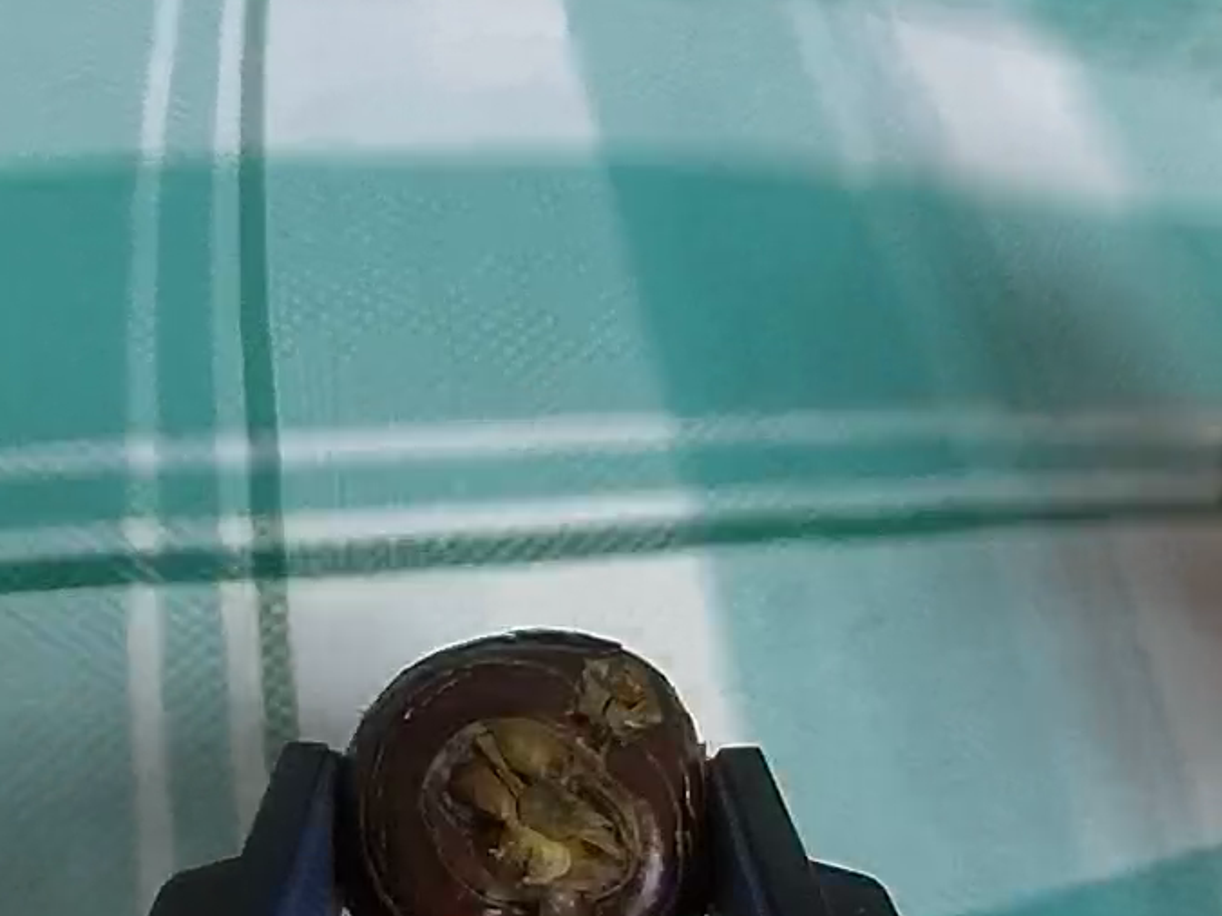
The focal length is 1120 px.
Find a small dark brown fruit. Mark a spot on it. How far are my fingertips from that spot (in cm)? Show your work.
Where the fingertips would meet: pixel (513, 781), depth ≈ 13.1 cm
Small dark brown fruit: pixel (525, 873), depth ≈ 9.8 cm
Ahead = object depth - fingertip depth = 9.8 - 13.1 = -3.3 cm
Right of the fingertips ≈ 0.1 cm
Down from the fingertips ≈ 0.0 cm
Total distance = sqrt(ahead^2 + right^2 + down^2) = sqrt((-3.3)^2 + 0.1^2 + 0.0^2) = 3.3 cm
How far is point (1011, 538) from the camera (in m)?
0.221
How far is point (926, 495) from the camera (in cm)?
22.1
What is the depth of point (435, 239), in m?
0.230
